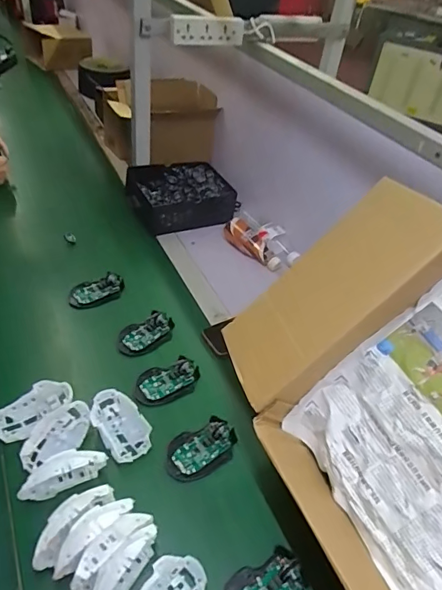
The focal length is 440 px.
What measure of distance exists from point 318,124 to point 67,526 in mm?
1103

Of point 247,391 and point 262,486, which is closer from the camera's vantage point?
point 247,391

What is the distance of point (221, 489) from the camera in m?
0.639

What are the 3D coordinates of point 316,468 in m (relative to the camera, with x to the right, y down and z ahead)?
(0.129, 0.235, 0.596)

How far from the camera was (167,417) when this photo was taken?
27.80 inches

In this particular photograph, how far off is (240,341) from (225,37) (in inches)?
27.06

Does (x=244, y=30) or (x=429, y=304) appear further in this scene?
(x=244, y=30)

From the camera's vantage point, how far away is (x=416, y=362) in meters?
0.554

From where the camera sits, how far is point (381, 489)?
0.529 metres

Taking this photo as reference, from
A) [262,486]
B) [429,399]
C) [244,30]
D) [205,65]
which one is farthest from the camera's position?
[205,65]

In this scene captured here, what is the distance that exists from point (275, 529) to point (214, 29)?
0.928 metres

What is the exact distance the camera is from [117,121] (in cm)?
130.7

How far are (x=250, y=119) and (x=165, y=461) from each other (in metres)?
0.936

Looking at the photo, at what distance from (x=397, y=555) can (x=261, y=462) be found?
223mm

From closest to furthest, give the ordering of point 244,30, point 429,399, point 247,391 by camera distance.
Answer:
point 429,399, point 247,391, point 244,30

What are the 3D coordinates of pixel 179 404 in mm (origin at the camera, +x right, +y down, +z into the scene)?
(-69, 182, 730)

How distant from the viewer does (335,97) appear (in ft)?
3.735

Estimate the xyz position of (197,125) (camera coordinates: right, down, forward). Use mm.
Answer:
(-64, -468, 1214)

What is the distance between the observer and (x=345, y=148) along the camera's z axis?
48.52 inches

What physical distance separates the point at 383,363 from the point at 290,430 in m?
0.156

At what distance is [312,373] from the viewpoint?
562mm

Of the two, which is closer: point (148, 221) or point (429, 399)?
point (429, 399)

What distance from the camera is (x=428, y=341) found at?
0.555 m
